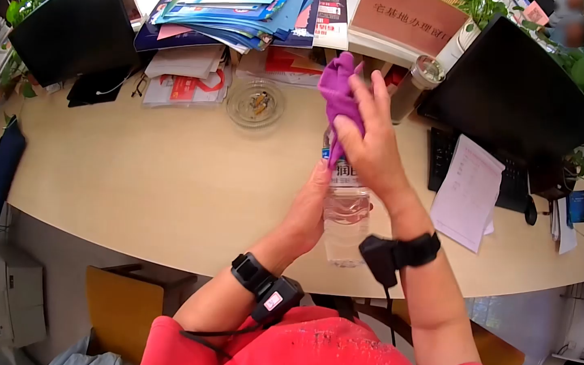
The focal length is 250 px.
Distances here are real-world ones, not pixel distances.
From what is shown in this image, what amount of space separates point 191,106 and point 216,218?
0.27 meters

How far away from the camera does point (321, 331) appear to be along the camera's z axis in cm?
22.9

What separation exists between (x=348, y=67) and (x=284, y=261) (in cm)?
25.5

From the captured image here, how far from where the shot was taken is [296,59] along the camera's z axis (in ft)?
1.96

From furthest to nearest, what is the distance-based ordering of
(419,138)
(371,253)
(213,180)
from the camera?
(419,138) > (213,180) > (371,253)

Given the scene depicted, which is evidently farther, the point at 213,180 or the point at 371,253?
the point at 213,180

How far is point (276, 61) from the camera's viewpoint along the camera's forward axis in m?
0.59

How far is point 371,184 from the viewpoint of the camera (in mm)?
262

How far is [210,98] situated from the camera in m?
0.56

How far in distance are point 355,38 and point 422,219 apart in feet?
1.26

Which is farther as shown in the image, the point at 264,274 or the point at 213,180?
the point at 213,180

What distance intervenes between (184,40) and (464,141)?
703mm

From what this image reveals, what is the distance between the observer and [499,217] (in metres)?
0.52

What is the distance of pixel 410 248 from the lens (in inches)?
10.10

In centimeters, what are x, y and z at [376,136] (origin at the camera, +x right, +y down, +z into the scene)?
(8.9, -5.0, 25.4)

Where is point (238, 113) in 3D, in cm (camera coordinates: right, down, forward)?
(-12.4, -15.9, 55.0)

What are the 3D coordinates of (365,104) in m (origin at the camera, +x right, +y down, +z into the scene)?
(0.081, -0.090, 0.264)

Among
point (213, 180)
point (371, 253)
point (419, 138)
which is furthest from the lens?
point (419, 138)

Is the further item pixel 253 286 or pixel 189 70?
pixel 189 70

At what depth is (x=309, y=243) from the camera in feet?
1.01

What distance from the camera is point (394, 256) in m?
0.27

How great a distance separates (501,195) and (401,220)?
1.787ft

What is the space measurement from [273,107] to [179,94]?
9.61 inches
